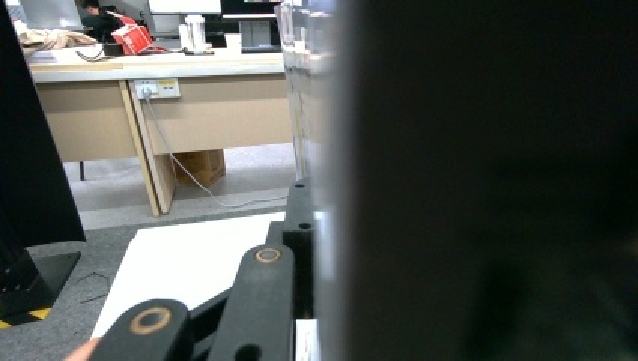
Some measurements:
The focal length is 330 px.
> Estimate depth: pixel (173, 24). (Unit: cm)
I'd say 419.3 cm.
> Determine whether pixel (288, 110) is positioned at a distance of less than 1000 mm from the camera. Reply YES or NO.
NO
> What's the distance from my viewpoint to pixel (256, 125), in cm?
That's 159.2 cm.
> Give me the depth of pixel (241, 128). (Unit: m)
Roughly 1.583 m.
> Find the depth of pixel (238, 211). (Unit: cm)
Close to 171.5 cm.
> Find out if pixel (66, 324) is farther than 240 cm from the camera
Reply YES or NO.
NO
